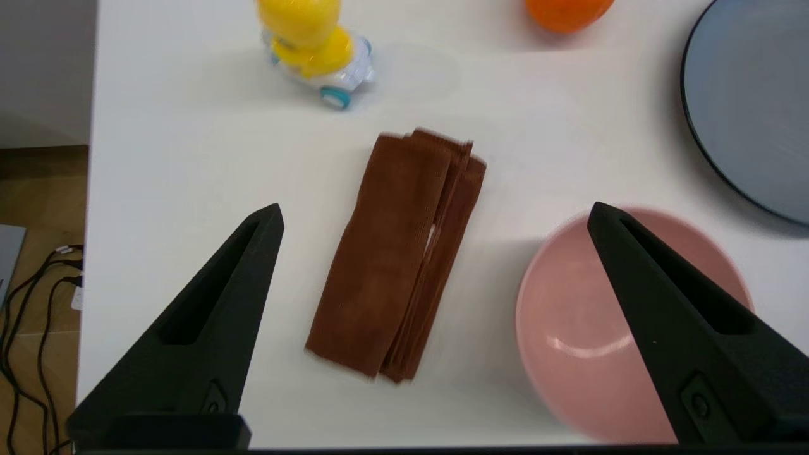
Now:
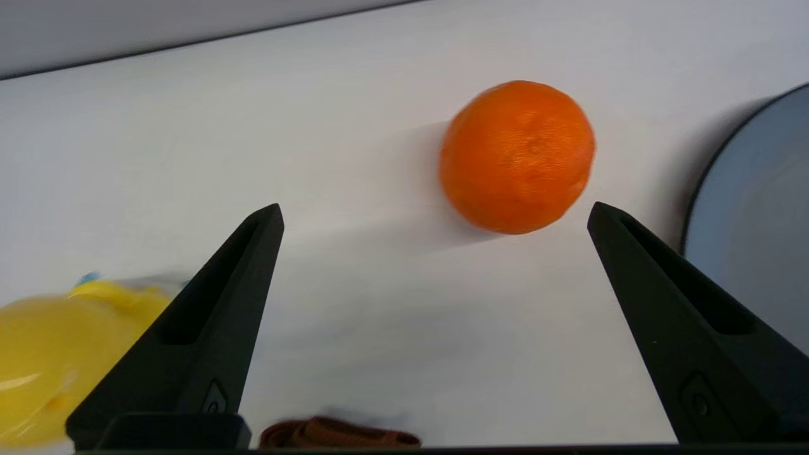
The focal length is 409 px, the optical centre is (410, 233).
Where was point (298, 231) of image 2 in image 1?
[425, 28]
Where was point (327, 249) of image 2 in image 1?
[442, 42]
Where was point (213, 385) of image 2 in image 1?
on the gripper
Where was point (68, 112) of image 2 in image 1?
out of view
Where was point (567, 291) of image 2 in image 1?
[603, 93]
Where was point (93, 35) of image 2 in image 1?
out of view
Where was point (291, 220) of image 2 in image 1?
[421, 20]
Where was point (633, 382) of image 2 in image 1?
[646, 163]
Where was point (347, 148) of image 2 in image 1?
out of view
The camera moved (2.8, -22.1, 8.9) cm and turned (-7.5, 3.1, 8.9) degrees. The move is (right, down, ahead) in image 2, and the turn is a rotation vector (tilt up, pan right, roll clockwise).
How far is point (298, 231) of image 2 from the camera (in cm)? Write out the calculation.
Match in image 1: (425, 28)
Lens distortion: small
With the camera's turn undone = (425, 28) rotated by (7.5, -3.1, -8.9) degrees = (364, -42)
Shift in y = -42 - 231 = -273 px
Pixels from centre = -42 - 233 = -275 px
Depth = (focal length * move down - pixels from centre * move ahead) / shift = (409 * (-22.1) - (-275) * 8.9) / (-273) = (-9038.9 - (-2447.5)) / (-273) = -6591.4 / (-273) = 24.1 cm
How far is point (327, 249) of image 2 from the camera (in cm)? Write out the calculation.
Match in image 1: (442, 42)
Lens distortion: small
With the camera's turn undone = (442, 42) rotated by (7.5, -3.1, -8.9) degrees = (385, -29)
Shift in y = -29 - 249 = -278 px
Pixels from centre = -29 - 233 = -262 px
Depth = (focal length * move down - pixels from centre * move ahead) / shift = (409 * (-22.1) - (-262) * 8.9) / (-278) = (-9038.9 - (-2331.8)) / (-278) = -6707.1 / (-278) = 24.1 cm
